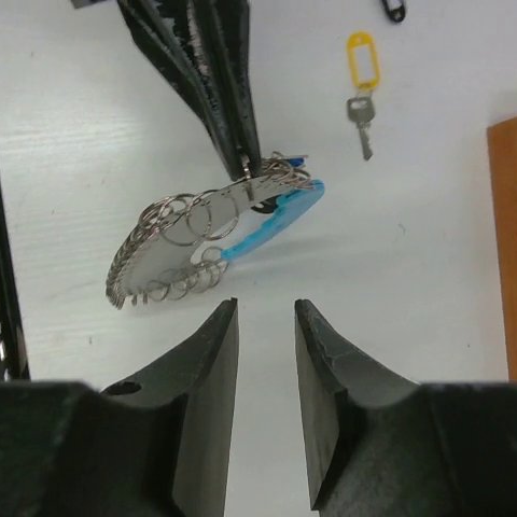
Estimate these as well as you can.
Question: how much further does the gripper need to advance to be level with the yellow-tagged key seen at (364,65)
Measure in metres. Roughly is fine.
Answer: Approximately 0.26 m.

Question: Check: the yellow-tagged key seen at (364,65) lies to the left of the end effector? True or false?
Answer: False.

